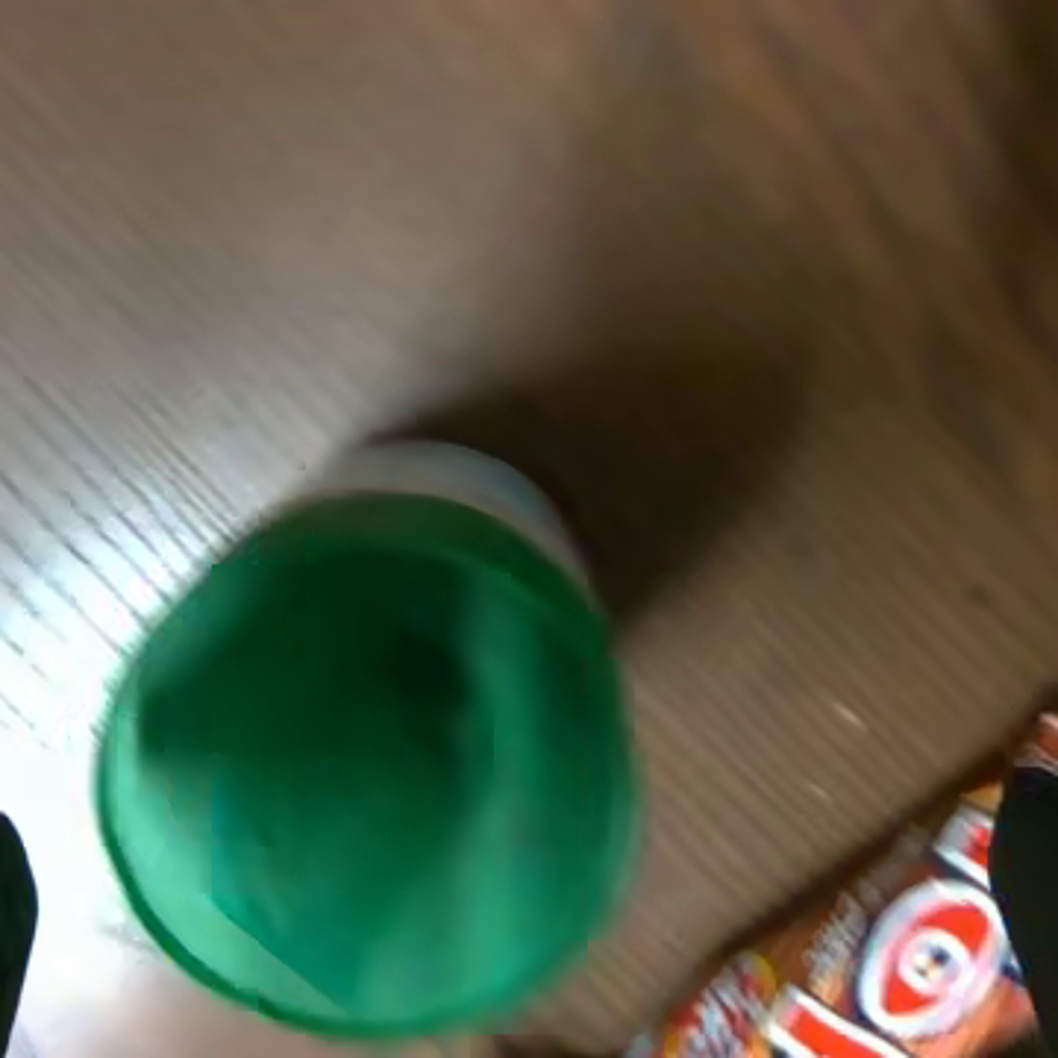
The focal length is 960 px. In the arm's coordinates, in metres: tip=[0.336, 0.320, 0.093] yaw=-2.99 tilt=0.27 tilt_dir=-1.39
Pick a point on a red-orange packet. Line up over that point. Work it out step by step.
Red-orange packet: pixel (883, 980)
Where the gripper would land: (491, 618)
Gap right in the picture: about 0.078 m
Gap up in the picture: about -0.067 m
Picture right, in the arm's axes = (cos(yaw), sin(yaw)) = (cos(-2.99), sin(-2.99)) = (-0.989, -0.151)
Picture up, in the arm's axes = (-sin(yaw), cos(yaw)) = (0.151, -0.989)
Move = gap right * picture right + gap up * picture up = 0.078 * (-0.989, -0.151) + (-0.067) * (0.151, -0.989) = (-0.087, 0.054) m
Goal = tip + move = (0.336, 0.320) + (-0.087, 0.054) = (0.249, 0.374) m
Distance to move = sqrt((-0.087)^2 + 0.054^2) = 0.102 m
Lined up already (within 0.02 m)? 0.102 >= 0.02, so no
